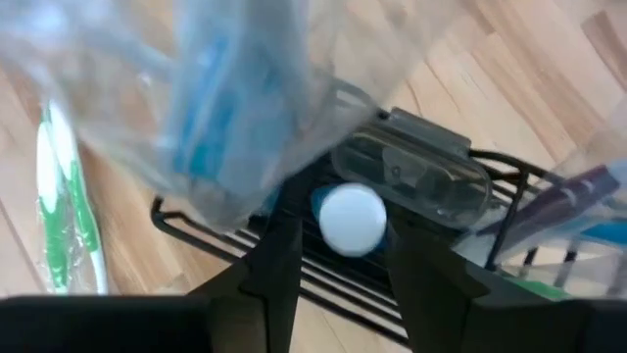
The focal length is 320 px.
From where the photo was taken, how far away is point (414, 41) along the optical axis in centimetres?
20.6

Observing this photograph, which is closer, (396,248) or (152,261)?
(396,248)

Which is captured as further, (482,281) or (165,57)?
(165,57)

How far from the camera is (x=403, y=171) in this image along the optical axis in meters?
0.113

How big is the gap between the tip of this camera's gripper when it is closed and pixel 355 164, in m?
0.025

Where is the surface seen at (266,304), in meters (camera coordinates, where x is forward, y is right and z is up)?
(0.060, -0.009, -0.024)

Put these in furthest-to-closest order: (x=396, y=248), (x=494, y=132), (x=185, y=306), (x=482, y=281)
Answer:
(x=494, y=132)
(x=396, y=248)
(x=482, y=281)
(x=185, y=306)

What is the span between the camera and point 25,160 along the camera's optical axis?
218 millimetres

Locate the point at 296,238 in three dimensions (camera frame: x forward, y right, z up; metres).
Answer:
(0.090, -0.005, -0.017)

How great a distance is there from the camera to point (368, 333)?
0.197 metres

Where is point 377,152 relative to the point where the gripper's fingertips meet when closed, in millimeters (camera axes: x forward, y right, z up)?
(4, 12, 27)

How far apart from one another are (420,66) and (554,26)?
0.087m

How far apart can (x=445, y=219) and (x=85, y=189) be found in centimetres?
21.8

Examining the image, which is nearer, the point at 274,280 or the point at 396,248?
the point at 274,280

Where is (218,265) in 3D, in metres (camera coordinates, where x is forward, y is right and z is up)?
(0.205, -0.061, -0.057)

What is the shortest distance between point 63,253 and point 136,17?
16.7 centimetres

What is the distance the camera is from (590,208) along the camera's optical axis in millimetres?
90

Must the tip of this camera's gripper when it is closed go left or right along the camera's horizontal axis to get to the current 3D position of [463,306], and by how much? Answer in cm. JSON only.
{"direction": "right", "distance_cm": 1.7}

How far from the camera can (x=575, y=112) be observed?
0.196 m

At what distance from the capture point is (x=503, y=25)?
202mm

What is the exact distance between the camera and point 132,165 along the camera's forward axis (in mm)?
213

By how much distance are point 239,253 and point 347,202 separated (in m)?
0.127

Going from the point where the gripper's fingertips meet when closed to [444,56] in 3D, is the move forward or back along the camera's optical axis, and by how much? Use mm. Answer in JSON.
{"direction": "forward", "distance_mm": 95}

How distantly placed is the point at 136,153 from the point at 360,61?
0.527 feet

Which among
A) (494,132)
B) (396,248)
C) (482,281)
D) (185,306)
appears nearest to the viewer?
(185,306)

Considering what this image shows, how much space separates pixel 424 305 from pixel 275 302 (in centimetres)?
3.5

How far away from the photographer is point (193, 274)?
20.6 cm
